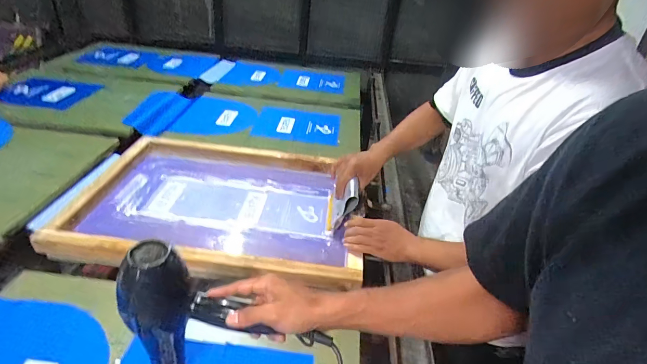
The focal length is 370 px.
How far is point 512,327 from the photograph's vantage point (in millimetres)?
416

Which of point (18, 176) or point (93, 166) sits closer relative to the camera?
point (18, 176)

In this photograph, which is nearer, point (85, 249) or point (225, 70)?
point (85, 249)

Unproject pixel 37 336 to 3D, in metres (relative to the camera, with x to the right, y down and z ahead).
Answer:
(-0.470, 0.253, 0.606)

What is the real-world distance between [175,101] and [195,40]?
4.193ft

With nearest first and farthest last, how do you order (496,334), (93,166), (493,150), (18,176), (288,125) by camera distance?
1. (496,334)
2. (493,150)
3. (18,176)
4. (93,166)
5. (288,125)

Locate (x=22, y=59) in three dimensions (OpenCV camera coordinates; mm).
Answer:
(-1317, -537, 1614)

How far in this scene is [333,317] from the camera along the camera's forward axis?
0.438 m

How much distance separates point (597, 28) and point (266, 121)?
3.577ft

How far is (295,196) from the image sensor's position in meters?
0.994

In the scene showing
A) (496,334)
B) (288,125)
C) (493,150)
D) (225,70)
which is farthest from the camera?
(225,70)

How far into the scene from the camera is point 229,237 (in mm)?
843

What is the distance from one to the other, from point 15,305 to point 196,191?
1.386 ft

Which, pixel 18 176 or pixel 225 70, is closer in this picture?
pixel 18 176

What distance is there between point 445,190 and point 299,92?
3.110 feet

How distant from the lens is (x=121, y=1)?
226.5cm

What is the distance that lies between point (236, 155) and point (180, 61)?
973 mm

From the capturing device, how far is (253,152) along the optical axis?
42.46 inches

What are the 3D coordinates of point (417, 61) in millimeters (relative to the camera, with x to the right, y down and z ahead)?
(697, -889, 2728)

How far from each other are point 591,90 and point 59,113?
4.392 ft

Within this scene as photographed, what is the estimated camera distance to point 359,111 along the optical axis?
59.82 inches

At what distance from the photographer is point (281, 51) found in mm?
2482

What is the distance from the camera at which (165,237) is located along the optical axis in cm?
82.9
